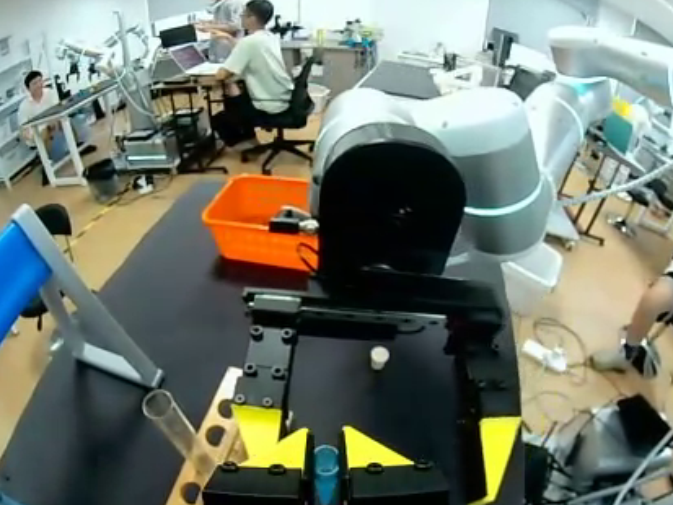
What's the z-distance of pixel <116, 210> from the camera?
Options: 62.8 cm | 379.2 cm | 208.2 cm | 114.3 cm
208.2 cm
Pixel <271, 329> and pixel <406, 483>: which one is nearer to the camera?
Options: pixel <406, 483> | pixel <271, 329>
pixel <406, 483>
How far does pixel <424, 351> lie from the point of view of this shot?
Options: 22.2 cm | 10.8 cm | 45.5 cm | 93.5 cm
45.5 cm
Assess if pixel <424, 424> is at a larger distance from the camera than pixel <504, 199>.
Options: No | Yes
Yes
